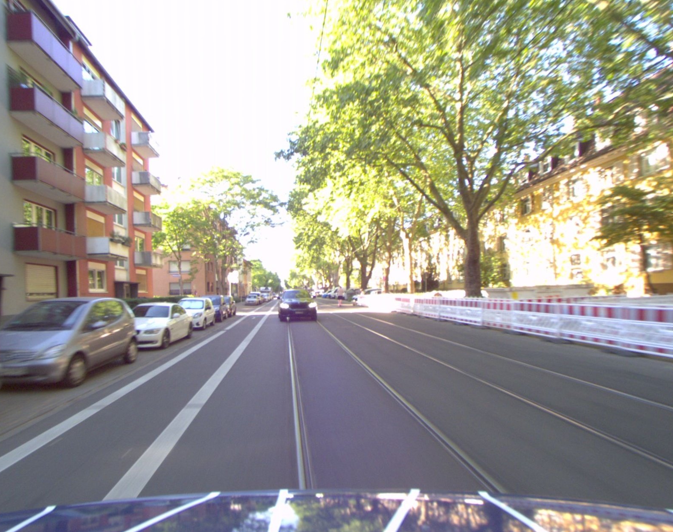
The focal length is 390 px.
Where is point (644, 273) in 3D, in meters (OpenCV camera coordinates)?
(18.67, 0.66, 27.02)

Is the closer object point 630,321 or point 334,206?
point 630,321

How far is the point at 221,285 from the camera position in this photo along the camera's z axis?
5818 centimetres

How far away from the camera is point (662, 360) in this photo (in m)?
8.43

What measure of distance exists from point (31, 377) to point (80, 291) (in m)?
14.8

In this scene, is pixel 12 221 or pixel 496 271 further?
pixel 496 271

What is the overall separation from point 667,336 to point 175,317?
13.2 m

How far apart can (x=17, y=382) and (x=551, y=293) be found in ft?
59.3

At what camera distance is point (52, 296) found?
16.5m

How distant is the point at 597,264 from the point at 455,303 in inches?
723

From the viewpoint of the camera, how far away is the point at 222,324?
20.6m

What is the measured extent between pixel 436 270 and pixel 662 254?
31480 millimetres

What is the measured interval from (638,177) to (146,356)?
30.6 metres

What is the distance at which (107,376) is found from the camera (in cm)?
764

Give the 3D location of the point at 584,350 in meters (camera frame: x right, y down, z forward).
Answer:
(6.16, 2.21, 10.70)

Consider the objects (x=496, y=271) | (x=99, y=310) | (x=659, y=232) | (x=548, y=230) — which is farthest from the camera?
(x=496, y=271)

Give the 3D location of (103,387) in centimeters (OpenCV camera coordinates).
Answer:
(-450, 232, 676)

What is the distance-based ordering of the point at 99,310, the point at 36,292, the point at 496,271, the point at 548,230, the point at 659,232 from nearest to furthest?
the point at 99,310, the point at 36,292, the point at 659,232, the point at 548,230, the point at 496,271

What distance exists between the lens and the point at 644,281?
27.1 m

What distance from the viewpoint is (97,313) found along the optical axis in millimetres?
7410

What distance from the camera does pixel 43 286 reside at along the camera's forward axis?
15824 millimetres

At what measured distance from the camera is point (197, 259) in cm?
4675

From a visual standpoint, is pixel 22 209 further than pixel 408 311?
No
